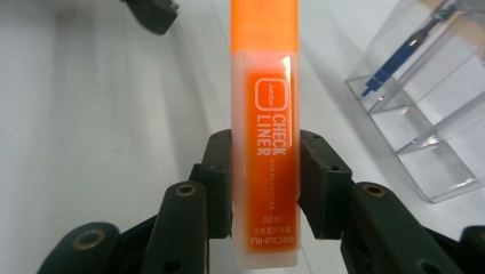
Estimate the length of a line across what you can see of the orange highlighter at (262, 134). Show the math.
True size ~ 2.3 cm
Edge pixels: (232, 134), (299, 134)
Size in pixels = 299 - 232 = 67 px
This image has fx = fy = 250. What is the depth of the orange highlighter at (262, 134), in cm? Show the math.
Distance from the camera = focal length * true size / size in pixels = 250 * 2.3 / 67 = 8.6 cm
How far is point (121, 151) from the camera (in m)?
0.170
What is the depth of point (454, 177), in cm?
19.7
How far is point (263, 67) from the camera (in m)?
0.081
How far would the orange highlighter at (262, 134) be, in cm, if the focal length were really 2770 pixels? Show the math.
Distance from the camera = focal length * true size / size in pixels = 2770 * 2.3 / 67 = 95.1 cm
